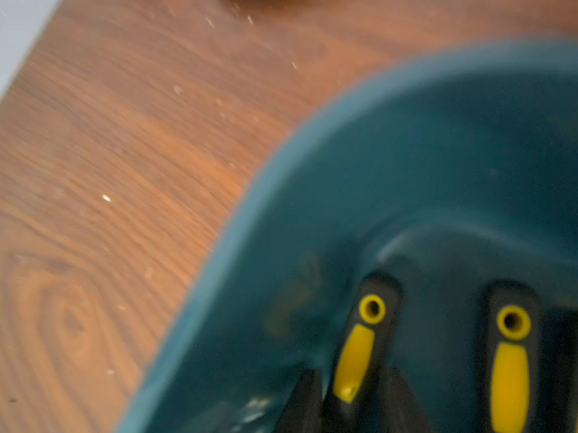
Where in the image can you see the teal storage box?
(426,150)

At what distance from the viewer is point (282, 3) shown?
17.8cm

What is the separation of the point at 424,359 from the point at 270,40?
173 millimetres

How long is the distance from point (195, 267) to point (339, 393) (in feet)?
0.320

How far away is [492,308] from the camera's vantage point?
0.250ft

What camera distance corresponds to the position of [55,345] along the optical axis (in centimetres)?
18.2

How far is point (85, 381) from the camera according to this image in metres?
0.165

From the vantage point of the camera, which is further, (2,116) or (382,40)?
(2,116)

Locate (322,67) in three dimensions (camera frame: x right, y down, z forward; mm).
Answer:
(19, -73, 153)

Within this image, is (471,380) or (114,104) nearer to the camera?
(471,380)

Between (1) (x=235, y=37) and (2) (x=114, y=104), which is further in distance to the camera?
(2) (x=114, y=104)

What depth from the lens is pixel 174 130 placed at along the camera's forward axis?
18.9 cm

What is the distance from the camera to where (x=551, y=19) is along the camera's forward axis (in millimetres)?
109

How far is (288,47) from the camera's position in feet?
0.548

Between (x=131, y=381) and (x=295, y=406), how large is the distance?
117 mm

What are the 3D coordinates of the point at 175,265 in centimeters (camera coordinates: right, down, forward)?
(-5.7, 2.4, 16.0)

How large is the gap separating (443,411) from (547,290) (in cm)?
4.7

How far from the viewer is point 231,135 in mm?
168
